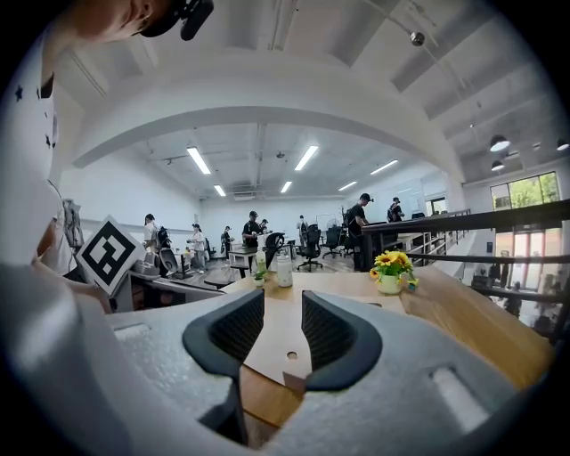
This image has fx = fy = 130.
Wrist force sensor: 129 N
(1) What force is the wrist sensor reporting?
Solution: The wrist sensor is reporting 129 N.
(2) At what distance from the camera does the spot at pixel <390, 138> appear (feet)?
Solution: 4.6
(3) When you look at this picture and think about how far things are from the camera, which would you say is nearer, the spot at pixel <221, 151> or the spot at pixel <205, 266>?
Solution: spot at pixel <221, 151>
(4) The spot at pixel <277, 331>: more than 0.7 ft from the lens or not? (Y/N)
Solution: Y
(5) Are the camera and the spot at pixel <302, 194> less than 10 ft apart? (Y/N)
Solution: N
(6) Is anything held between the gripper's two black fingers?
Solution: No, the fingers are open and nothing is held between them.
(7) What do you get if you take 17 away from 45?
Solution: It leaves 28
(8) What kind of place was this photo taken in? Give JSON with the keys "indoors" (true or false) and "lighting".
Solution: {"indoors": true, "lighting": "ceiling lights, with daylight from windows"}
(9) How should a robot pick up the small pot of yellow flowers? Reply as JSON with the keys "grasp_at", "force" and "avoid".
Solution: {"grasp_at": "the pot", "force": "gentle", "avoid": "squeezing the petals"}
